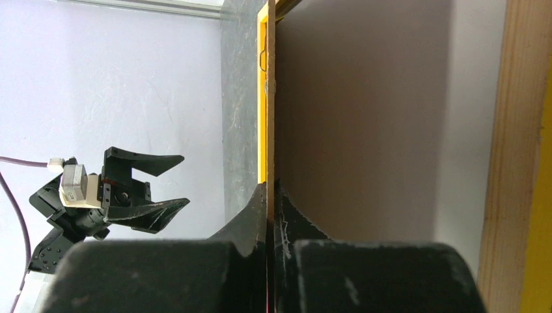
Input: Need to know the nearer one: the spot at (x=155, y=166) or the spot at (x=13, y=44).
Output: The spot at (x=155, y=166)
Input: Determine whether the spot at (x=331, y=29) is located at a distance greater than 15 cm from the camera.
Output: Yes
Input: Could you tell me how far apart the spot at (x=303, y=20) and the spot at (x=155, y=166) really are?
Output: ~36.5 cm
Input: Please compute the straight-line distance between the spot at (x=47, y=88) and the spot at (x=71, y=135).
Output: ~13.4 cm
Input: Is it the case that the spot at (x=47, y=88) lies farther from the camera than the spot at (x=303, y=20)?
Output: Yes
